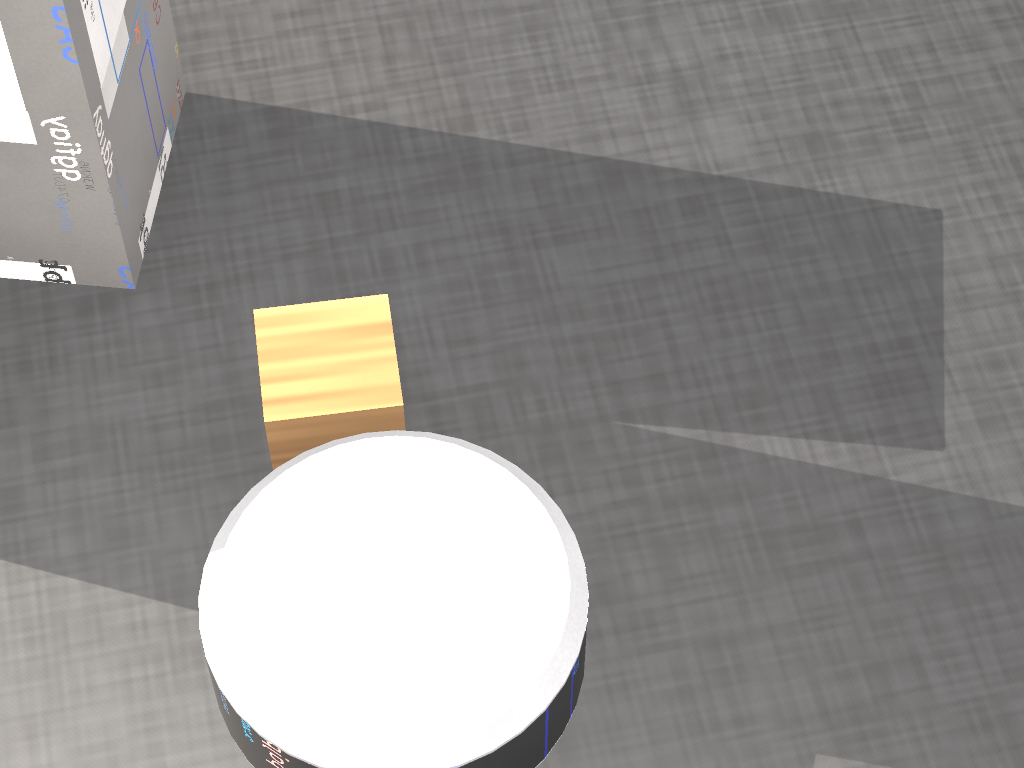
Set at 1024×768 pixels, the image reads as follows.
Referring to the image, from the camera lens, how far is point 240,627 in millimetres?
452

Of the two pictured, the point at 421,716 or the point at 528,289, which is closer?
the point at 421,716

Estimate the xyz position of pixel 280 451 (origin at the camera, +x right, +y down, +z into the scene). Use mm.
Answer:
(-54, 16, 495)

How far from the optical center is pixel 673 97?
58.1 centimetres

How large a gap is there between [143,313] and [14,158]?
0.186 feet

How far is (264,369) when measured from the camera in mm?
492

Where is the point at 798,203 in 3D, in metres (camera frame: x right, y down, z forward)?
(0.076, -0.048, 0.560)

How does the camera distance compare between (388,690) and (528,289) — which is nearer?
(388,690)

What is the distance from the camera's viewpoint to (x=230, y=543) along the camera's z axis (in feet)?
1.519

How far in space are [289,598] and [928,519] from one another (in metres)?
0.157

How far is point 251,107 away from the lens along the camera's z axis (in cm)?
57.9

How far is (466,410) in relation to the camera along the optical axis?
1.719ft

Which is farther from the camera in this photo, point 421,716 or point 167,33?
point 167,33

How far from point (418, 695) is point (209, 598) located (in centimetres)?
5.2

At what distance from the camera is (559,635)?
450 mm

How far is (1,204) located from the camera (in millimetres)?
520

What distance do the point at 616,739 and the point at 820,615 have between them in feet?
0.189
